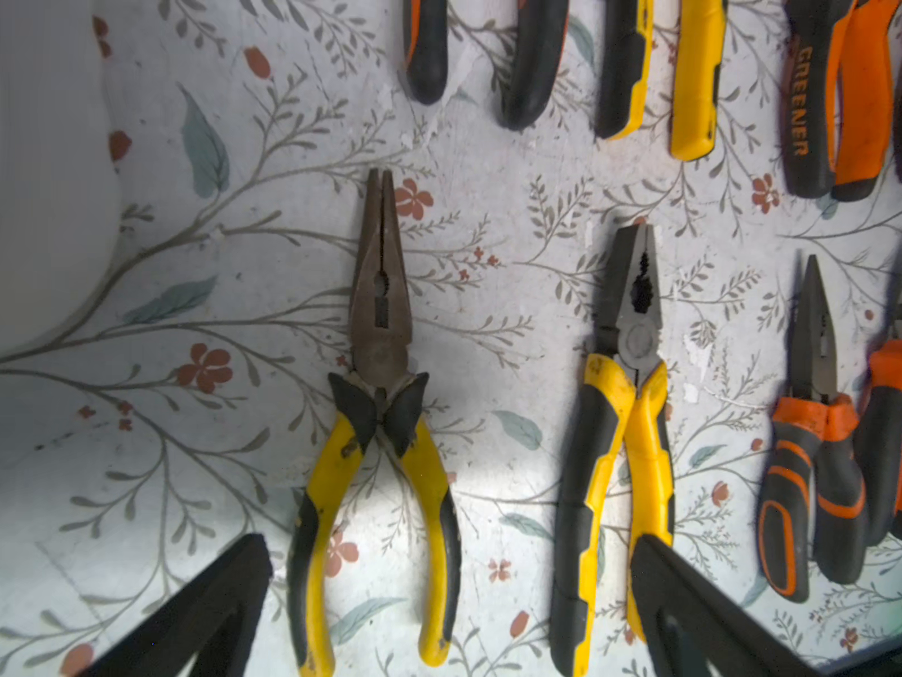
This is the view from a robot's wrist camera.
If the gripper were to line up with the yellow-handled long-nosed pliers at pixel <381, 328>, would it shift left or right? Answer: It's left for the yellow-handled long-nosed pliers at pixel <381, 328>.
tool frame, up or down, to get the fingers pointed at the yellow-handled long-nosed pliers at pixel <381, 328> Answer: For pointing at the yellow-handled long-nosed pliers at pixel <381, 328>, the required vertical shift in the gripper's frame is up.
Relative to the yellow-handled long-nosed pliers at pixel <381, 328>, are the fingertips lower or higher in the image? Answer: In the image, the fingertips appear lower than the yellow-handled long-nosed pliers at pixel <381, 328>.
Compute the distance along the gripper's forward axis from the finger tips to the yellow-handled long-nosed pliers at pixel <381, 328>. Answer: Around 48 mm to go.
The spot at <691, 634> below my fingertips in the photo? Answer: Yes.
